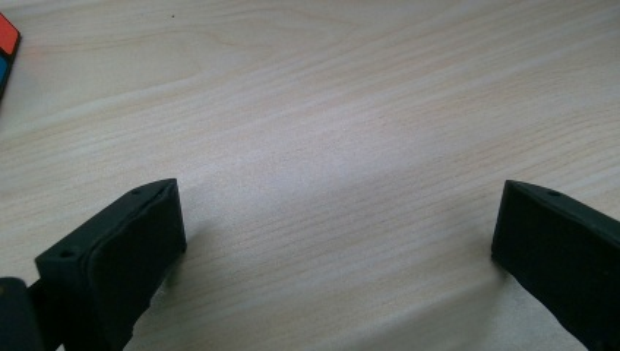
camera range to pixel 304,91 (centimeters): 12.1
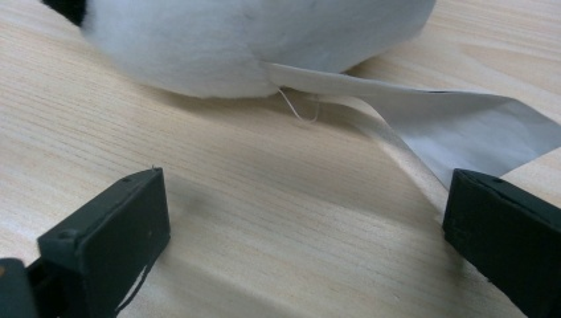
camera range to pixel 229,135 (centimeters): 11.4
